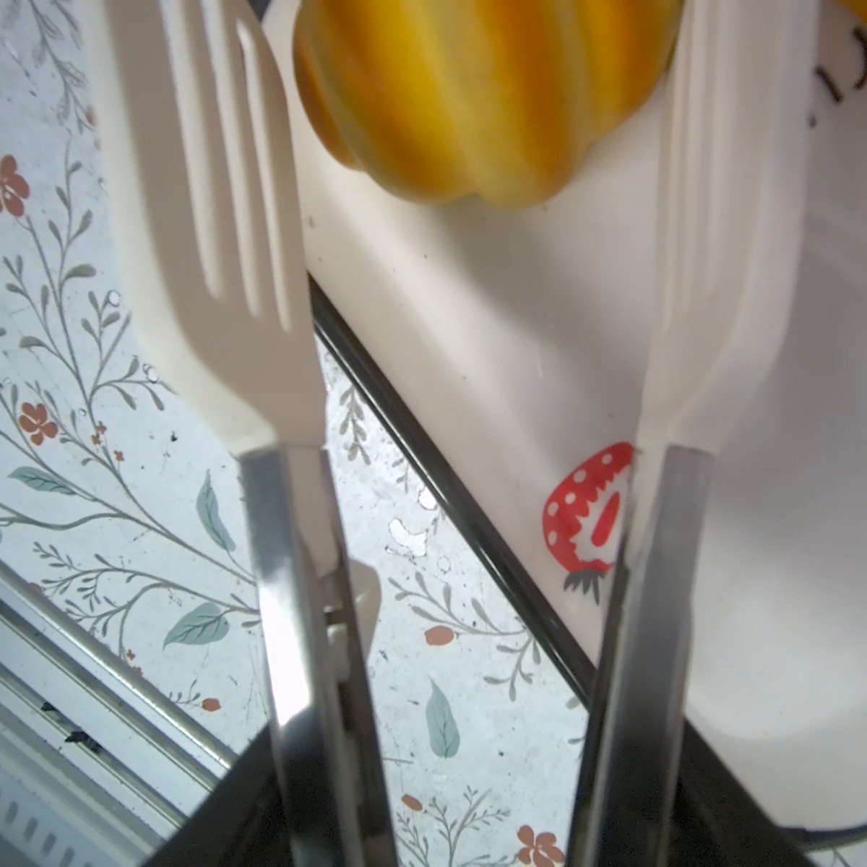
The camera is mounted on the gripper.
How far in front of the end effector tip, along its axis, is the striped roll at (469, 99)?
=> Around 4.3 centimeters forward.
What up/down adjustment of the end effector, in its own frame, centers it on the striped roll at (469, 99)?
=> Shift 9.8 centimeters up.
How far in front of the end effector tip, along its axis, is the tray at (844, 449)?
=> Around 5.1 centimeters forward.
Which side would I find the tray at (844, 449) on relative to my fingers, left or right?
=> Confirmed: right.
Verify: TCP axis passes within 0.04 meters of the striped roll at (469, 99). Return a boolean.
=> false
